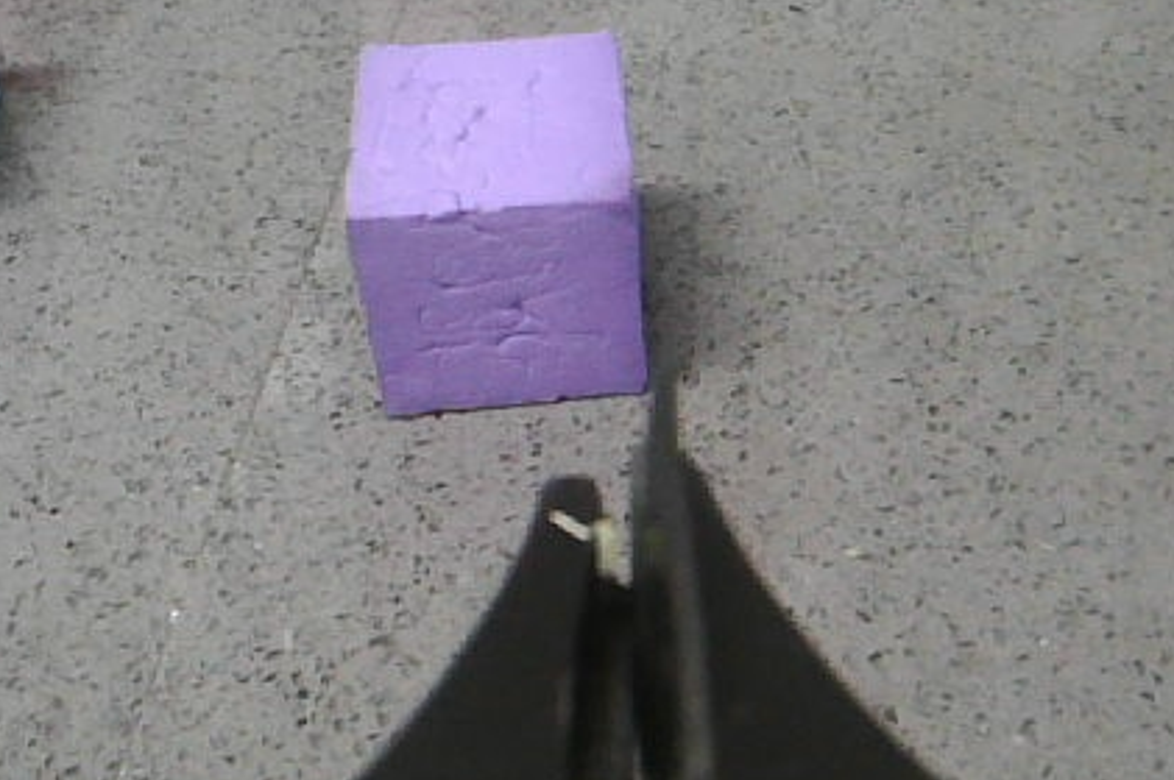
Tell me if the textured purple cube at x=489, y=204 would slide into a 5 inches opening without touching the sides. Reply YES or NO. YES.
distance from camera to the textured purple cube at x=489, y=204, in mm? About 269 millimeters.
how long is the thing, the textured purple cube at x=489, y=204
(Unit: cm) About 8.0 centimeters.
